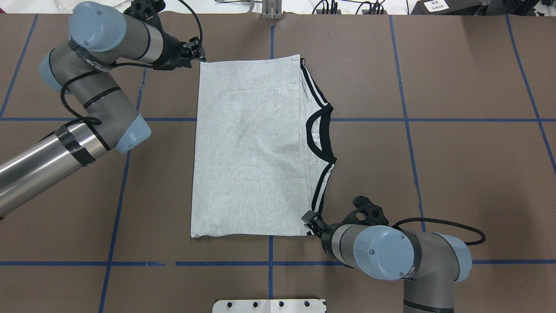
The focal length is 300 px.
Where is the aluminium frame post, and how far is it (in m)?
(271, 9), 0.991 m
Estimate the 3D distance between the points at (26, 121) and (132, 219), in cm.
45.4
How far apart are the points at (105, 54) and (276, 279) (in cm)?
60.0
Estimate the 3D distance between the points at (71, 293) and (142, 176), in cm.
31.6
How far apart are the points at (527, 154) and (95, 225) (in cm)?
120.5
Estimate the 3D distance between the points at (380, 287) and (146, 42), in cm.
74.6
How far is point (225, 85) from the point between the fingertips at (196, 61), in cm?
13.9
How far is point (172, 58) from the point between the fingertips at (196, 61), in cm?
15.3
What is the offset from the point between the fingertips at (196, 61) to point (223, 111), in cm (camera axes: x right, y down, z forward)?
5.5, 12.0, 9.6
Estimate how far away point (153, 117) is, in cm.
89.6
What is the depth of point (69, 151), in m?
0.53
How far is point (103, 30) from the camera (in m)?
0.48
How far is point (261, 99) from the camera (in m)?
0.91
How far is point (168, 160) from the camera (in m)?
0.85
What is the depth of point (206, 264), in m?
0.76
